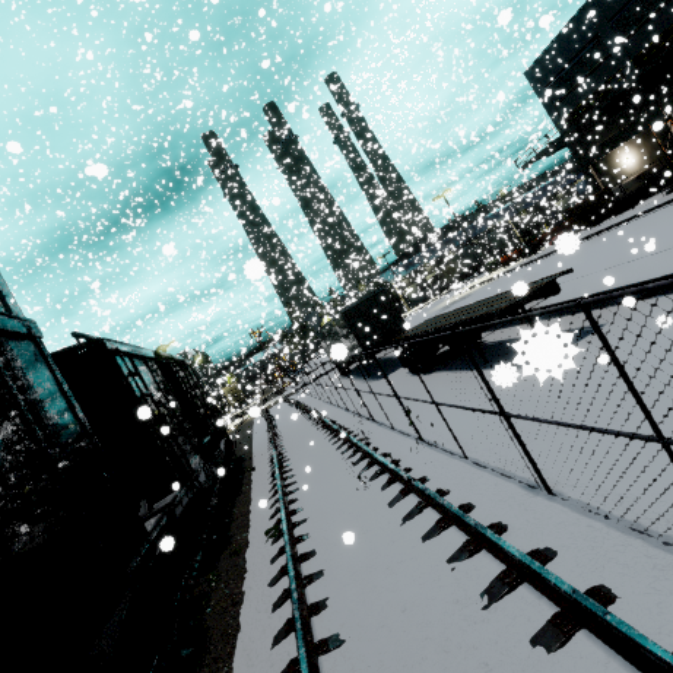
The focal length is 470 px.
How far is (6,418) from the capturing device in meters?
4.67

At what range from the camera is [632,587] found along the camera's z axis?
3.39 meters

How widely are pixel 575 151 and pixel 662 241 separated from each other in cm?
3121

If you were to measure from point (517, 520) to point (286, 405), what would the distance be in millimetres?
29141

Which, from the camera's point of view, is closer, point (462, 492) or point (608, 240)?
point (462, 492)

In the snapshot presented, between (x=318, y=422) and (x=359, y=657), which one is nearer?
(x=359, y=657)

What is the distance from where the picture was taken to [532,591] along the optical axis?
3.90 meters

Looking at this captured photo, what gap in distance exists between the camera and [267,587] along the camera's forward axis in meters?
6.67

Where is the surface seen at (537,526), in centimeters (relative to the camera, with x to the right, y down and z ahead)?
(195, 185, 466)

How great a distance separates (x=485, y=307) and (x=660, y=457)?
29.3 ft

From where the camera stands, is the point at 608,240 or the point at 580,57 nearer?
the point at 608,240

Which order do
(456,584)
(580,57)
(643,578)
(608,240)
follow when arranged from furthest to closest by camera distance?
(580,57), (608,240), (456,584), (643,578)

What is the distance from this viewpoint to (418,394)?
15.2m

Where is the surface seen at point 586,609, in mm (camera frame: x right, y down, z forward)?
(1654, 1817, 3200)

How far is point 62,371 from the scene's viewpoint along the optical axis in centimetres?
910

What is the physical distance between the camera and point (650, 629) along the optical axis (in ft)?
9.99

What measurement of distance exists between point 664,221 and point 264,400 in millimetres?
45984

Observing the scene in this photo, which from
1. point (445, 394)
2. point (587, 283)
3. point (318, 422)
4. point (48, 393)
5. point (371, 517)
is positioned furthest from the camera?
point (318, 422)

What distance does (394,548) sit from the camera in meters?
5.77

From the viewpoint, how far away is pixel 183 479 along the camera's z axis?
9551mm

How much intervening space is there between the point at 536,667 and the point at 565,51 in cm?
4762

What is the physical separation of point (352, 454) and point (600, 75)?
135ft

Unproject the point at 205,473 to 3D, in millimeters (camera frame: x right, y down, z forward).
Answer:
(-3594, 3732, 12599)
